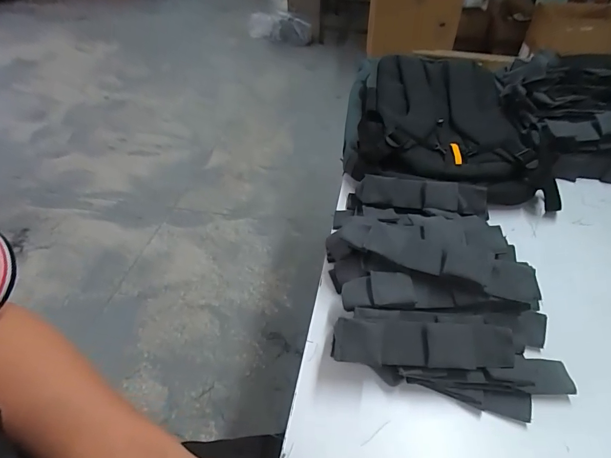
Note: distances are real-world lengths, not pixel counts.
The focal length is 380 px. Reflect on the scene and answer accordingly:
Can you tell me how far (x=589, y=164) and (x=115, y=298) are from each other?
1580 millimetres

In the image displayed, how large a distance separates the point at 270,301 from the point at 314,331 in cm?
102.8

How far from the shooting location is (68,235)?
6.197ft

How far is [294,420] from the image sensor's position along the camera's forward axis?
0.404 meters

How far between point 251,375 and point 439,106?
99.3 cm

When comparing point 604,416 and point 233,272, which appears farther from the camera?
point 233,272

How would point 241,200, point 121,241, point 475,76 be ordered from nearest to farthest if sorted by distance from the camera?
point 475,76 → point 121,241 → point 241,200

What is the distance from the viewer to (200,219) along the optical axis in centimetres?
189.2

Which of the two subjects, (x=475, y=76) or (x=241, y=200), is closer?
(x=475, y=76)

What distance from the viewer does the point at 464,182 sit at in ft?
2.014

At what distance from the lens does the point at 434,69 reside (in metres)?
0.874

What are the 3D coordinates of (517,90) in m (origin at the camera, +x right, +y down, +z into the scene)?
(0.426, -0.279, 0.737)

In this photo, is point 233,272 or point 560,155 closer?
point 560,155

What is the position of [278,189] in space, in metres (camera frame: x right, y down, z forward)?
(-0.141, -0.208, 2.031)

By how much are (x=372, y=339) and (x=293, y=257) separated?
4.059 ft

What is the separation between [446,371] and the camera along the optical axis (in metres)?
0.398

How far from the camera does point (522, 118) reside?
75.0cm

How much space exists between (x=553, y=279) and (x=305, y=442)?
0.419 metres

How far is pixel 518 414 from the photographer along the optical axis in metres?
0.392

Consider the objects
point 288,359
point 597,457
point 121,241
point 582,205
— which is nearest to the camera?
point 597,457

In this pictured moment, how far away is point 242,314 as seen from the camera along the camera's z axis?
1.446m

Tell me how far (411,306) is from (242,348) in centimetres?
100.9

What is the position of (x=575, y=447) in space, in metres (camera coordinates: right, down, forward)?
(0.280, 0.226, 0.377)
